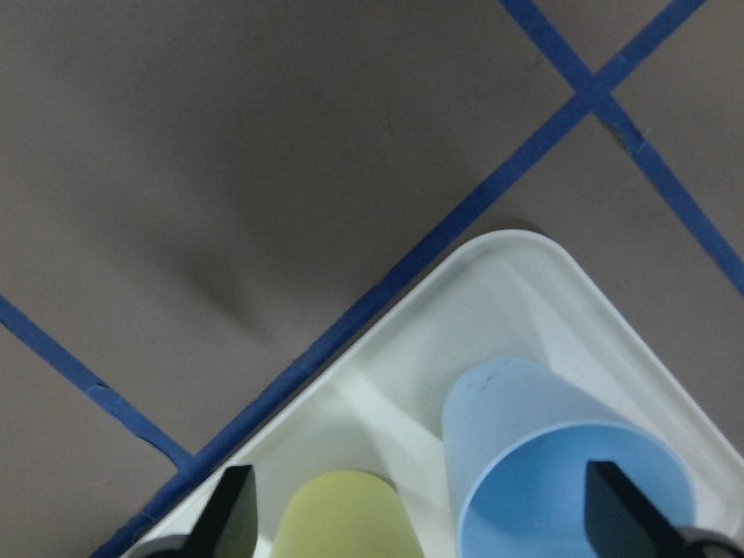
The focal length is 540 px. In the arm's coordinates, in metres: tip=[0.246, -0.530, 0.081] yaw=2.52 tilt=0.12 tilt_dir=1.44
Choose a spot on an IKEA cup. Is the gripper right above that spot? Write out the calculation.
IKEA cup: pixel (523, 430)
Spot straight below the gripper: (392, 372)
Error right in the image ~ 0.034 m
Error up in the image ~ 0.011 m (measured parallel to the ground, though from here the point appears below the landing spot)
Image right, in the arm's axes = (cos(yaw), sin(yaw)) = (cos(2.52), sin(2.52)) = (-0.813, 0.582)
Image up, in the arm's axes = (-sin(yaw), cos(yaw)) = (-0.582, -0.813)
Move = error right * image right + error up * image up = 0.034 * (-0.813, 0.582) + 0.011 * (-0.582, -0.813) = (-0.034, 0.011) m
New position = tip + move = (0.246, -0.530) + (-0.034, 0.011) = (0.212, -0.519) m
Length of the move = sqrt((-0.034)**2 + 0.011**2) = 0.036 m
Lined up (within 0.02 m)? 0.036 >= 0.02, so no
